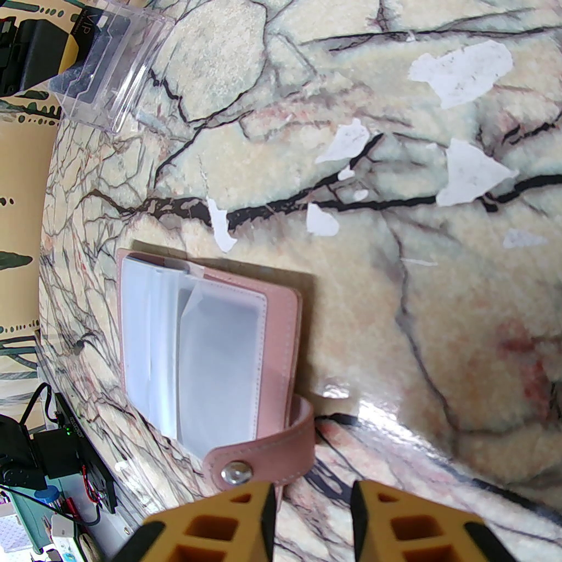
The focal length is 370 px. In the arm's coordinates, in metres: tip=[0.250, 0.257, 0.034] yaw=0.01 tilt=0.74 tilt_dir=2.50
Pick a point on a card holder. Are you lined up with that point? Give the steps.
Card holder: at (211, 340)
Where the gripper would land if lowered vertically: (384, 422)
Offset right in the image ≈ -0.077 m
Offset up in the image ≈ 0.022 m
Image right, in the arm's axes = (cos(yaw), sin(yaw)) = (cos(0.01), sin(0.01)) = (1.000, 0.010)
Image up, in the arm's axes = (-sin(yaw), cos(yaw)) = (-0.010, 1.000)
Move = offset right × image right + offset up × image up = -0.077 × (1.000, 0.010) + 0.022 × (-0.010, 1.000) = (-0.077, 0.021) m
Goal = tip + move = (0.250, 0.257) + (-0.077, 0.021) = (0.173, 0.278) m
Length of the move = √((-0.077)² + 0.021²) = 0.080 m
Lined up (within 0.02 m)? 0.080 ≥ 0.02, so no
